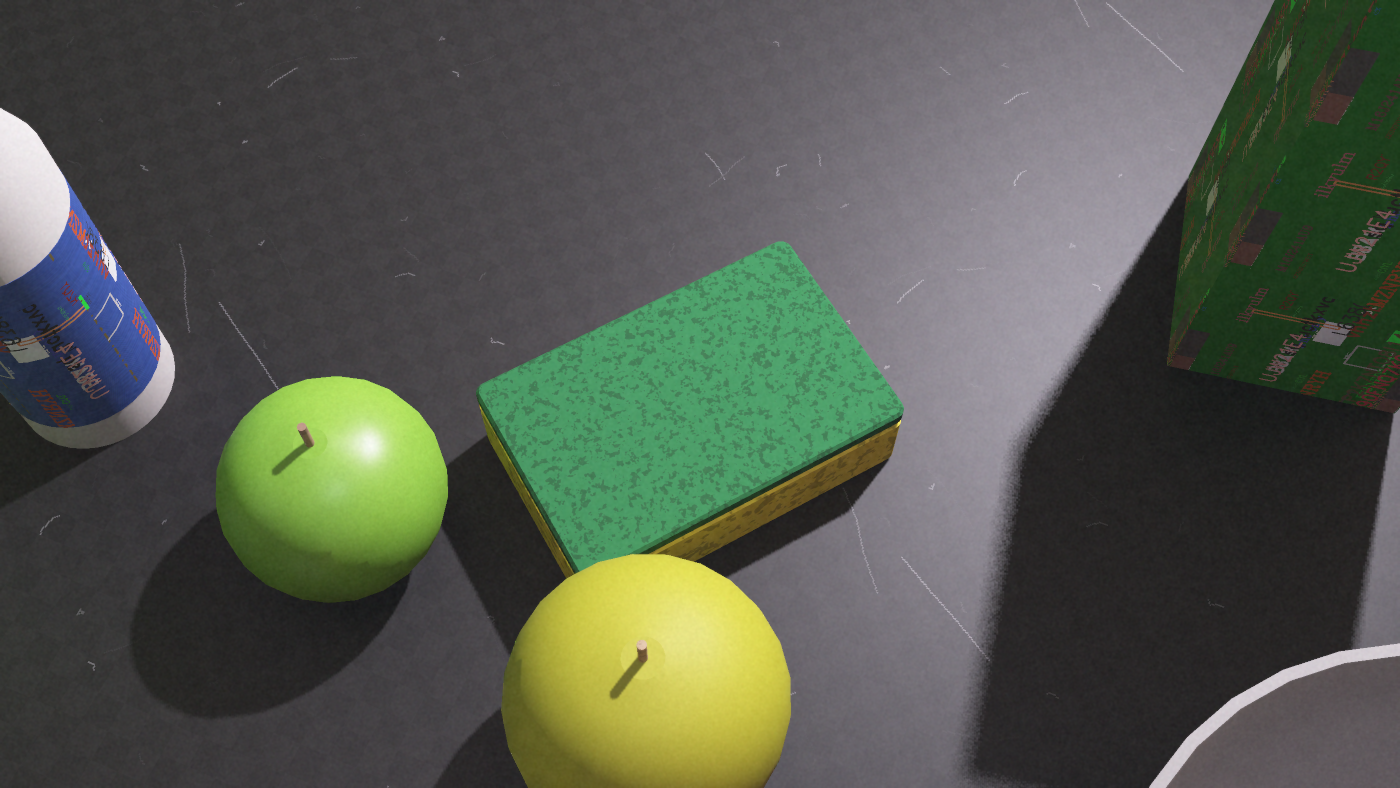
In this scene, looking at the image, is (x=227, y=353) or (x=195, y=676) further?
(x=227, y=353)

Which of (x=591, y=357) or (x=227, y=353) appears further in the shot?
(x=227, y=353)

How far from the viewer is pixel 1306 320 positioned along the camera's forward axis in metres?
0.450

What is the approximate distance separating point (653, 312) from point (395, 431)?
9.0cm

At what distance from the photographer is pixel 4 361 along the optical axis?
425 millimetres

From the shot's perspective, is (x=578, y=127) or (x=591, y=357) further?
(x=578, y=127)

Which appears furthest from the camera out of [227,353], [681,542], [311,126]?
[311,126]

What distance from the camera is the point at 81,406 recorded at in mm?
453

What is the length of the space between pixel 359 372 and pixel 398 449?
8.0cm

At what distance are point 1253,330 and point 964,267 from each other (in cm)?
9.6

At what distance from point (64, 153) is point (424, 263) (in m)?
0.138

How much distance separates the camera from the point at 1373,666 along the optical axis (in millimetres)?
371

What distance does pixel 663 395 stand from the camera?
0.449 m

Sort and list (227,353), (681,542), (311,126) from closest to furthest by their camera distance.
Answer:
(681,542) → (227,353) → (311,126)

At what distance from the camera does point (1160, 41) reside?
0.554 m

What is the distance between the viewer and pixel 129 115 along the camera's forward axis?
537mm

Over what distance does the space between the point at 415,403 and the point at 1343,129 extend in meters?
0.283

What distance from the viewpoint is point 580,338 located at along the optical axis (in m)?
0.458

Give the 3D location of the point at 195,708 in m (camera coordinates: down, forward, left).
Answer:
(0.091, 0.437, 0.147)

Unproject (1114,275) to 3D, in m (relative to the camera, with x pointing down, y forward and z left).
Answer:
(-0.040, 0.507, -0.140)

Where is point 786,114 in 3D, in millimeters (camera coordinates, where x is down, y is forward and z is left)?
(-100, 538, -31)

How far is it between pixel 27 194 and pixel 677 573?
193 mm

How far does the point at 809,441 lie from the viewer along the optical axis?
442 mm
